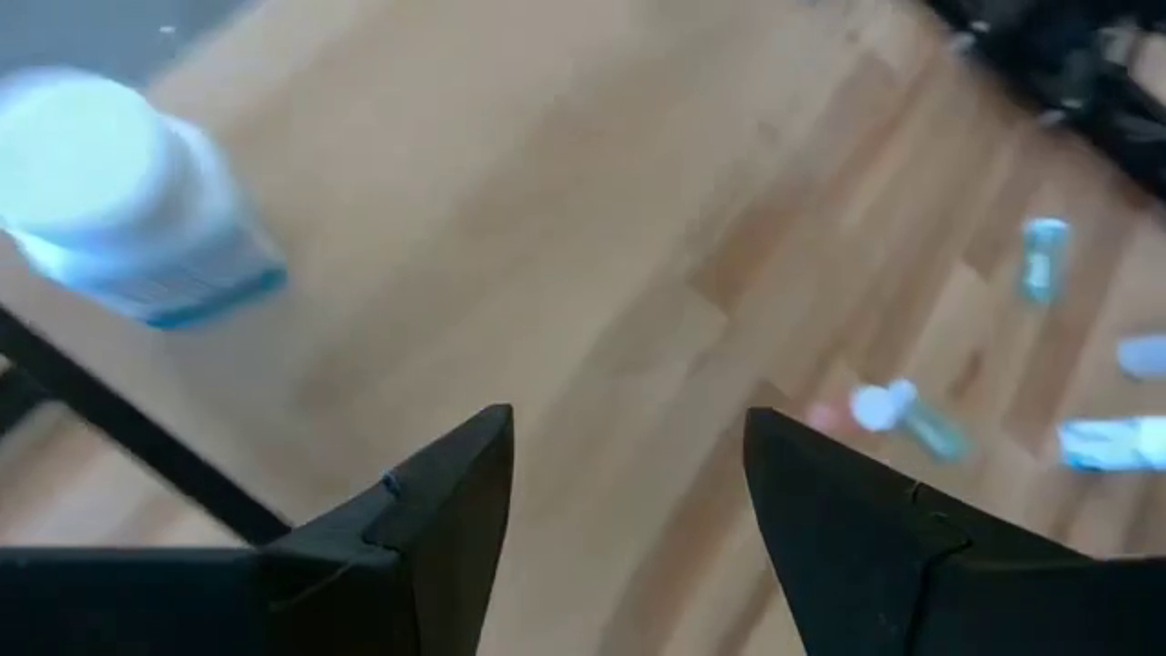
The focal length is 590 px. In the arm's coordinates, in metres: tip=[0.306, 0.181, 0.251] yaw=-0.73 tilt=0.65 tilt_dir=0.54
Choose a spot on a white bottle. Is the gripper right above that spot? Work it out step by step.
White bottle: at (128, 219)
Spot straight below the gripper: (509, 479)
Gap right in the image ~ -0.110 m
Gap up in the image ~ 0.049 m
Image right, in the arm's axes = (cos(yaw), sin(yaw)) = (cos(-0.73), sin(-0.73)) = (0.745, -0.667)
Image up, in the arm's axes = (-sin(yaw), cos(yaw)) = (0.667, 0.745)
Move = gap right * image right + gap up * image up = -0.110 * (0.745, -0.667) + 0.049 * (0.667, 0.745) = (-0.049, 0.110) m
Goal = tip + move = (0.306, 0.181) + (-0.049, 0.110) = (0.257, 0.291) m
Length of the move = sqrt((-0.049)**2 + 0.110**2) = 0.120 m
Lined up (within 0.02 m)? 0.120 >= 0.02, so no
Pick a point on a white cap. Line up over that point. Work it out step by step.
White cap: at (86, 155)
Spot straight below the gripper: (509, 479)
Gap right in the image ~ -0.119 m
Gap up in the image ~ 0.063 m
Image right, in the arm's axes = (cos(yaw), sin(yaw)) = (cos(-0.73), sin(-0.73)) = (0.745, -0.667)
Image up, in the arm's axes = (-sin(yaw), cos(yaw)) = (0.667, 0.745)
Move = gap right * image right + gap up * image up = -0.119 * (0.745, -0.667) + 0.063 * (0.667, 0.745) = (-0.047, 0.126) m
Goal = tip + move = (0.306, 0.181) + (-0.047, 0.126) = (0.259, 0.307) m
Length of the move = sqrt((-0.047)**2 + 0.126**2) = 0.134 m
Lined up before moving (within 0.02 m)? 0.134 >= 0.02, so no
